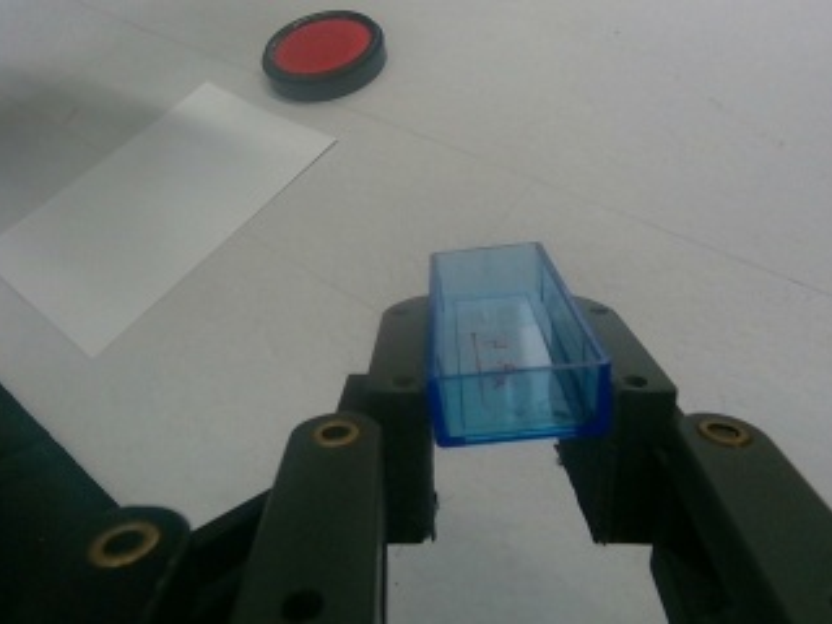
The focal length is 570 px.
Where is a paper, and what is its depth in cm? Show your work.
Pixel: (105, 248)
Opposite edges: (35, 305), (256, 108)
Span in the image = sqrt((256 - 35)^2 + (305 - 108)^2) = 296 px
Actual span: about 14.5 cm
Depth = focal length * actual span / span in the image = 570 * 14.5 / 296 = 27.9 cm
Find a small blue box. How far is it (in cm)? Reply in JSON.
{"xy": [487, 302], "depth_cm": 13.2}
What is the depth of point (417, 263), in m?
0.232
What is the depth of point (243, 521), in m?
0.066
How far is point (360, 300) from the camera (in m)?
0.225
